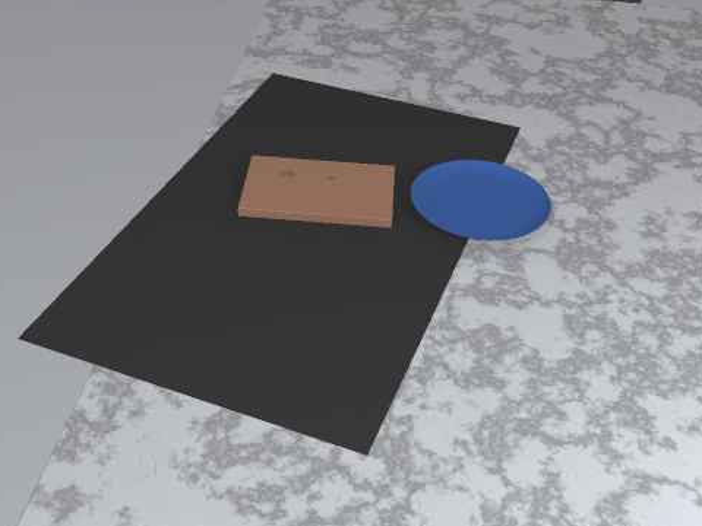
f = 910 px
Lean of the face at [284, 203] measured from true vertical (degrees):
89°
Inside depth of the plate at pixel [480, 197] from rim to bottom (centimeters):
1.0 centimeters
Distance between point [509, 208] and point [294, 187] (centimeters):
27.5 centimeters
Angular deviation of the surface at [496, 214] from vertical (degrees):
90°
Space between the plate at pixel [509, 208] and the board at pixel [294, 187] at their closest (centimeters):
2.2 centimeters
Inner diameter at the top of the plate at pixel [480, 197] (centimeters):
17.4 centimeters
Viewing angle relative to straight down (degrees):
51°
